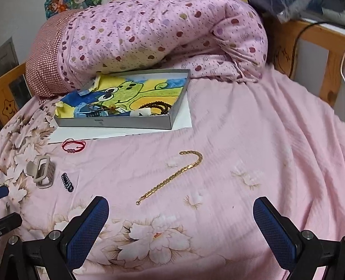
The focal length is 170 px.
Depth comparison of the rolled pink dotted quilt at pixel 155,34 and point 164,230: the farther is the rolled pink dotted quilt at pixel 155,34.
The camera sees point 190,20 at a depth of thirty-seven centimetres.
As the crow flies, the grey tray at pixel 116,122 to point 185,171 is nineteen centimetres.
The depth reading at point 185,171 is twenty-five centimetres.
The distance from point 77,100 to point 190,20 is forty-one centimetres.
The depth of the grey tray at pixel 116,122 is thirty-five centimetres.
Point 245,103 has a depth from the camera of thirty-four centimetres.
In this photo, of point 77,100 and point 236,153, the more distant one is point 77,100.
